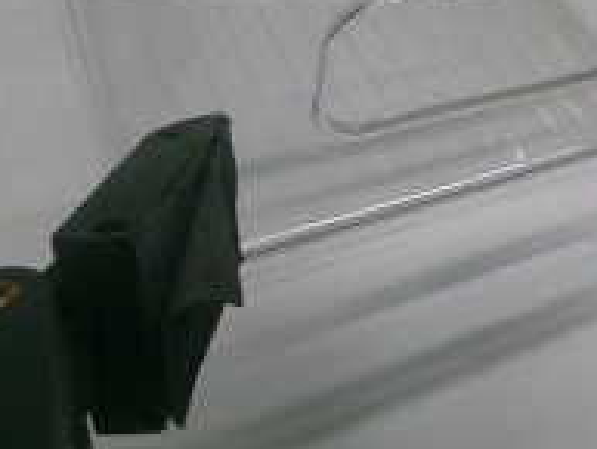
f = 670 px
**Okay, the surface at (283,109) versus the surface at (44,224): which one's closer to the camera?
Options: the surface at (44,224) | the surface at (283,109)**
the surface at (283,109)

**Please compare the surface at (388,100) and the surface at (13,252) and say which is nearer to the camera.
Options: the surface at (388,100) | the surface at (13,252)**
the surface at (13,252)

**Compared with the surface at (326,277), is the surface at (66,1) closer to the camera?
Options: Yes | No**
No

**Give me the range from the camera to the surface at (236,373).
Options: 58.3 cm | 7.1 cm | 28.9 cm | 14.3 cm**
14.3 cm

